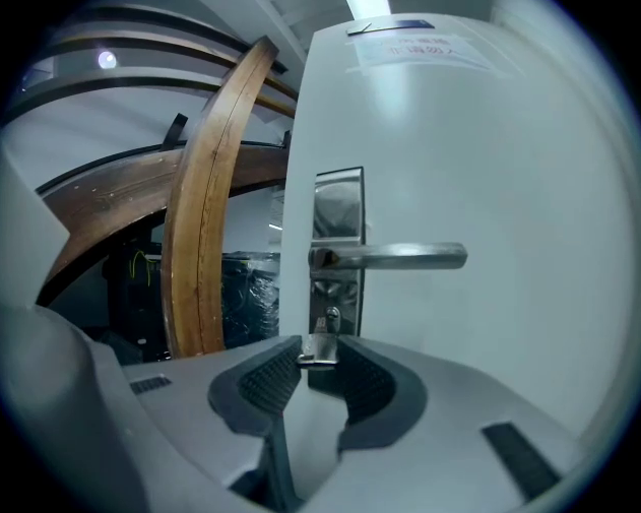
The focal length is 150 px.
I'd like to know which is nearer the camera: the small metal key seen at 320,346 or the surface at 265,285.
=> the small metal key seen at 320,346
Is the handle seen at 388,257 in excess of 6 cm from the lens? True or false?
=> true
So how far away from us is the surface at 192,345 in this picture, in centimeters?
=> 31.4 cm
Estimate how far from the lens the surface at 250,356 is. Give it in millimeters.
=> 68 mm
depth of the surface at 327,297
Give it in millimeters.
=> 187 mm
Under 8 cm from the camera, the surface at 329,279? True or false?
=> false
